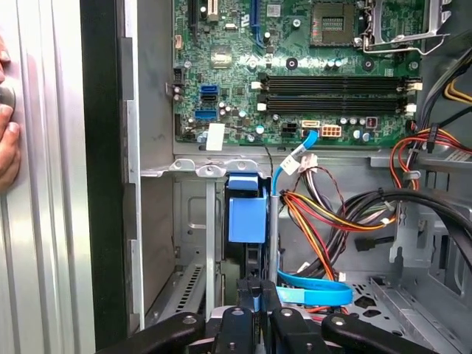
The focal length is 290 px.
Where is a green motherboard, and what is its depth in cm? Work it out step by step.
Pixel: (231, 43)
Edge pixels: (174, 71), (418, 74)
Span in the image = sqrt((418 - 174)^2 + (74 - 71)^2) = 244 px
Real span ≈ 24.2 cm
Depth = focal length * real span / span in the image = 290 * 24.2 / 244 = 28.8 cm
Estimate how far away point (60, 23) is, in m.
0.316
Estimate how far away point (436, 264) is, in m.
0.308
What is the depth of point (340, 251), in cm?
26.2
